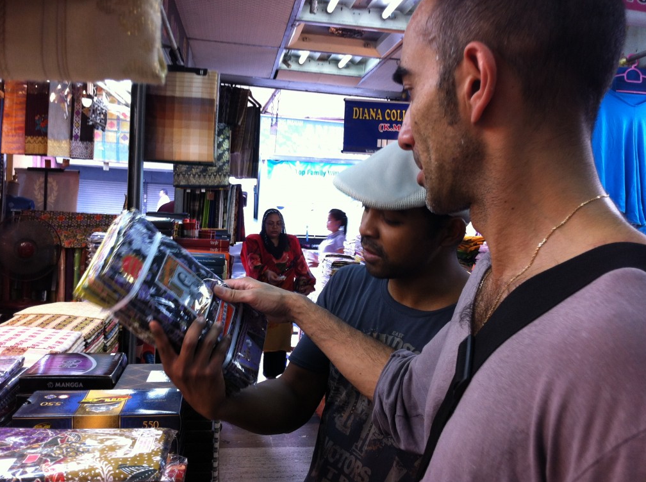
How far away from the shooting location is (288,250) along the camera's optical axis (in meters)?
5.84

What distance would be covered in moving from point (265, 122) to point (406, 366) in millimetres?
12132

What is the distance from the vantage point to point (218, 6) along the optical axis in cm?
401

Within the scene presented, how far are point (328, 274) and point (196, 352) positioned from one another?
3.77 metres

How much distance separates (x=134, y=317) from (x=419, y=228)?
0.89m

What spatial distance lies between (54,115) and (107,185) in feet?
43.6

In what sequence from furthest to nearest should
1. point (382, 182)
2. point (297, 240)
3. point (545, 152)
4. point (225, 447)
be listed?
point (297, 240)
point (225, 447)
point (382, 182)
point (545, 152)

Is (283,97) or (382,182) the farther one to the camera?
(283,97)

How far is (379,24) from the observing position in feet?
15.1

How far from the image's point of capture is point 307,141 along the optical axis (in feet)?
43.1

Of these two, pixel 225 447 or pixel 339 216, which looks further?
pixel 339 216

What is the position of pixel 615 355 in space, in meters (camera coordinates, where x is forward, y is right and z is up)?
(0.51, 0.31, -0.12)

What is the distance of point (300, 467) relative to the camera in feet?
12.1

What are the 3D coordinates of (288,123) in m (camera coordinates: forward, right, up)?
(12.85, -0.93, 3.14)

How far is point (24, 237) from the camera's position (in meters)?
3.73

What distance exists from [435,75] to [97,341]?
1.95m

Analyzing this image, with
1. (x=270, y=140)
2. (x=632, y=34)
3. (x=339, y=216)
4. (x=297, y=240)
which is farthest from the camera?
(x=270, y=140)

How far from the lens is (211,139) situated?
9.42ft

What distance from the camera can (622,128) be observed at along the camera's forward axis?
3.74 m

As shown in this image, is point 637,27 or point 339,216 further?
point 339,216

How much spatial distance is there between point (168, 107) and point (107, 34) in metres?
2.07

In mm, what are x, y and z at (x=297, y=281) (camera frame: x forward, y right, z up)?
(5742, -302, -484)

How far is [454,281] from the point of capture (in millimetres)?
1560
